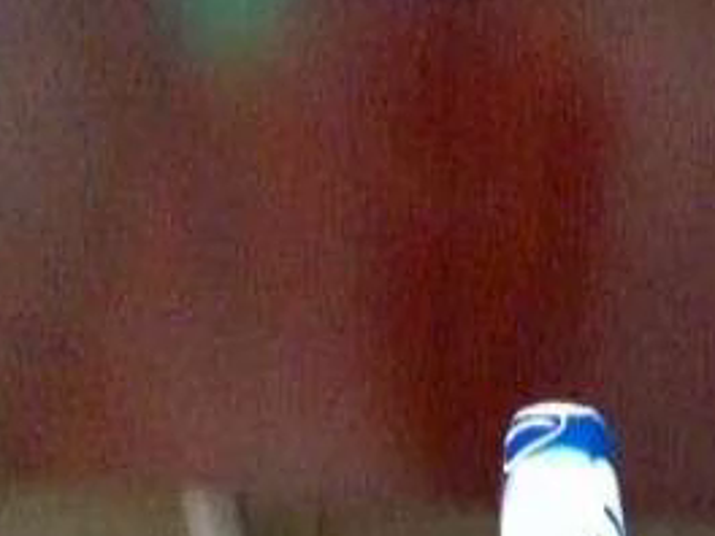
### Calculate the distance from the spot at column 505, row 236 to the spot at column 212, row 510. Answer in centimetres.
35.4 centimetres

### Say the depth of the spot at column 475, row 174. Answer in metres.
0.476 metres

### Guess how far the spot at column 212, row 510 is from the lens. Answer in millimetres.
741 millimetres

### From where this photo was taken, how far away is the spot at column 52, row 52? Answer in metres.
0.473 metres

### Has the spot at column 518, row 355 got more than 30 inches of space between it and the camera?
no

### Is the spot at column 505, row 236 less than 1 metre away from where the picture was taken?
yes

